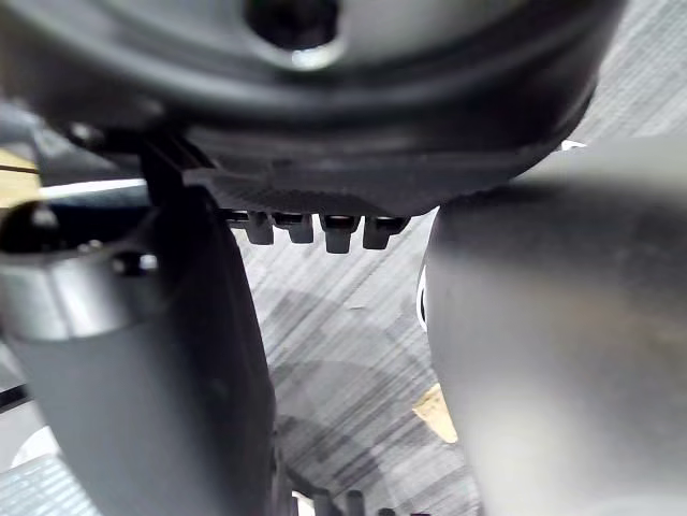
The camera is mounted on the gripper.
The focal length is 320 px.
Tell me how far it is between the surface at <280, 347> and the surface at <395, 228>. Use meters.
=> ~0.847 meters
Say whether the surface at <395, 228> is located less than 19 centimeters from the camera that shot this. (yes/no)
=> Yes
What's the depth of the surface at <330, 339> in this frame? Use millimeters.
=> ~834 millimeters
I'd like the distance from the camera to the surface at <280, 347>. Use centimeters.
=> ~89.5 centimeters
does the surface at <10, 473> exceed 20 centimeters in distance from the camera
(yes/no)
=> Yes
